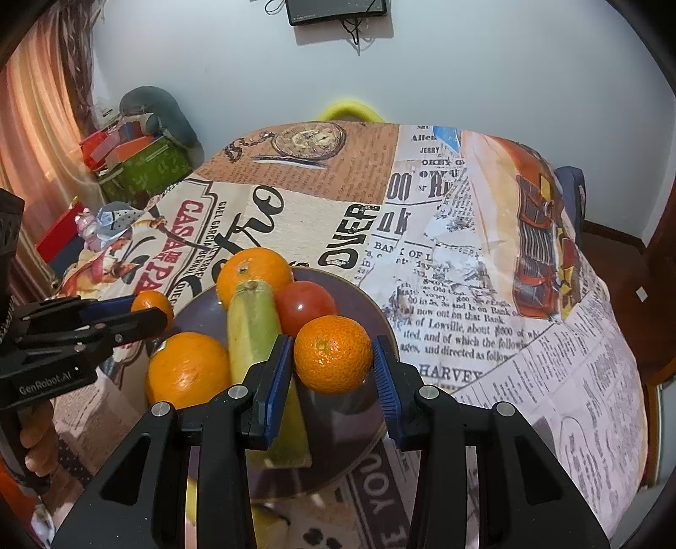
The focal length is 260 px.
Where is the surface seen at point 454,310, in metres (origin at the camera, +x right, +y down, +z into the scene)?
(0.100, 0.025, 0.194)

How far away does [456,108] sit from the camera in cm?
84.7

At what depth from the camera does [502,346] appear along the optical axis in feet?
0.535

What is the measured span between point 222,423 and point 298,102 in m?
1.284

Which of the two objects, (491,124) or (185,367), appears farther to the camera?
(491,124)

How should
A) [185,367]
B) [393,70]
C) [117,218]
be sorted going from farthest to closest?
[393,70] → [117,218] → [185,367]

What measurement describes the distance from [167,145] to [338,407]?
1.597 metres

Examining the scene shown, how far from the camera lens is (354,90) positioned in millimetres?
912

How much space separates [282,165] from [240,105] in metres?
1.042

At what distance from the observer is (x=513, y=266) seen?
0.694 ft

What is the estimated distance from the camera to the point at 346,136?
41.2 cm

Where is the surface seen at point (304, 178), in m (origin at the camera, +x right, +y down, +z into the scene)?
(-0.039, -0.150, 0.364)

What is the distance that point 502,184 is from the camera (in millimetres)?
259

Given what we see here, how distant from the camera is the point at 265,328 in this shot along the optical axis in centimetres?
14.2

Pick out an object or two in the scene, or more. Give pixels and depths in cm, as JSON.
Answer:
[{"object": "dark purple plate", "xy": [355, 291], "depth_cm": 20.5}, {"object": "red tomato", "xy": [305, 305], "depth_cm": 16.7}]

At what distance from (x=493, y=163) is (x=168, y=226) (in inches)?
18.59

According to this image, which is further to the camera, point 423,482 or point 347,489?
point 347,489

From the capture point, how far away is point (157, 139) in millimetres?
1065
